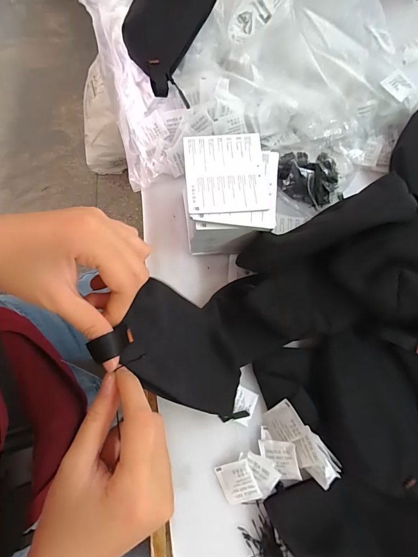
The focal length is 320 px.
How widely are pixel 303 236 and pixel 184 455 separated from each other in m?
0.28

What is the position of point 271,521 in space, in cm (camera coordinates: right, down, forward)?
(6.3, 25.8, 34.6)

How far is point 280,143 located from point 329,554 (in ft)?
1.65

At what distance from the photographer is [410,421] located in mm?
374

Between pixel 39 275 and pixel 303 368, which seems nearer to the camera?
pixel 39 275

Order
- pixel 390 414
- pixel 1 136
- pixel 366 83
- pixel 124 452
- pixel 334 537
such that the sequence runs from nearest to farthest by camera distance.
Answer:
pixel 124 452, pixel 334 537, pixel 390 414, pixel 366 83, pixel 1 136

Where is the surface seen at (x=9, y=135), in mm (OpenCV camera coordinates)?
(-867, -619, 1291)

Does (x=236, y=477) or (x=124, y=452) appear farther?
(x=236, y=477)

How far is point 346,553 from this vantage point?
0.33 m

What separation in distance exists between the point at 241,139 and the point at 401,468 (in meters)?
0.39

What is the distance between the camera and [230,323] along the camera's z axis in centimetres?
39.4

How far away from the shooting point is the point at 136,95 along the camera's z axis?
17.94 inches

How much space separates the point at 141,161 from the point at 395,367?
416 mm

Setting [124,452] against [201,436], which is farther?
[201,436]

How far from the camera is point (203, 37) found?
1.536 ft

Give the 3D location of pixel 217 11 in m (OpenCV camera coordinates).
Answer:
(0.007, -0.394, 0.493)

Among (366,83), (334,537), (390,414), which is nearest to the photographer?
(334,537)

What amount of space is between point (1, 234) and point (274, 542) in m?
0.41

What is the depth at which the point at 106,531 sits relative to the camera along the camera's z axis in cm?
16.2

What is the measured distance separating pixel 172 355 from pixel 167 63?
37.6cm

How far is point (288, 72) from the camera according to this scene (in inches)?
20.25

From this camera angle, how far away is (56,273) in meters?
0.18

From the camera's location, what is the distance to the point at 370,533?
13.54 inches
